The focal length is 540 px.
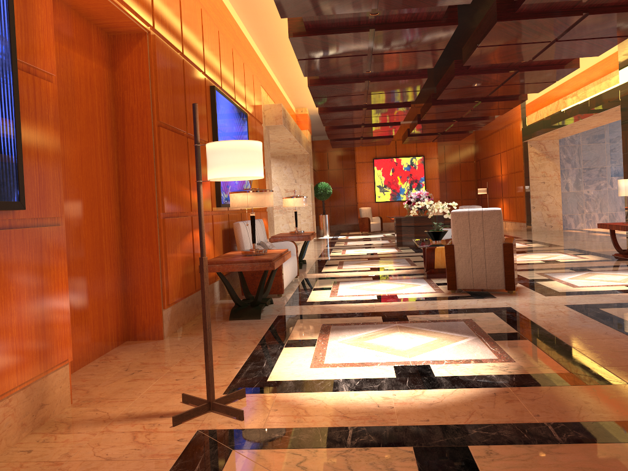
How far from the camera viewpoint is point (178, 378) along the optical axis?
3.54 m

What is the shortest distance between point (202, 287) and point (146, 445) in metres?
0.81

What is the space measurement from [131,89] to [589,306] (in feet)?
15.1

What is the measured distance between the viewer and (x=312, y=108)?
17152 mm

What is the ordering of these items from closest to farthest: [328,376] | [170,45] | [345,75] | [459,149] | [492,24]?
[328,376], [170,45], [492,24], [345,75], [459,149]

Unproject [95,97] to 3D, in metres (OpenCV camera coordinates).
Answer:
(-1.75, -0.93, 4.34)

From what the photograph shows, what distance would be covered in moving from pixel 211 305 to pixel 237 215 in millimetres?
1704

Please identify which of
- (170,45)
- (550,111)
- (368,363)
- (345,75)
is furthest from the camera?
(550,111)

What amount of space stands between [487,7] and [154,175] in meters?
6.63

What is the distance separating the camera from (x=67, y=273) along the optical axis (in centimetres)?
313

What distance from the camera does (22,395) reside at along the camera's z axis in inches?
107

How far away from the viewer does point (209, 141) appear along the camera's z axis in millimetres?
6333

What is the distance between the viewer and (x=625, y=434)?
239 centimetres

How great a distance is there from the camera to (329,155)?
23.7 m

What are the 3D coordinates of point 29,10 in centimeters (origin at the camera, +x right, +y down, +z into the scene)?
(-149, -106, 285)

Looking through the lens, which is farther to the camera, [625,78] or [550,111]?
[550,111]

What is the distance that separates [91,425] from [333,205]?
21.1 metres

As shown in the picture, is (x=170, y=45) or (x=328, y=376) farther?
(x=170, y=45)

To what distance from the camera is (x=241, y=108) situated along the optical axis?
8.45m

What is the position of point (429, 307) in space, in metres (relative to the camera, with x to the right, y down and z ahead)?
(1.17, 0.95, 5.49)

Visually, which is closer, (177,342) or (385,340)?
(385,340)

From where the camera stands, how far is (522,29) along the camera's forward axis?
7.21 m

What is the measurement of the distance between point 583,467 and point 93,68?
4172mm
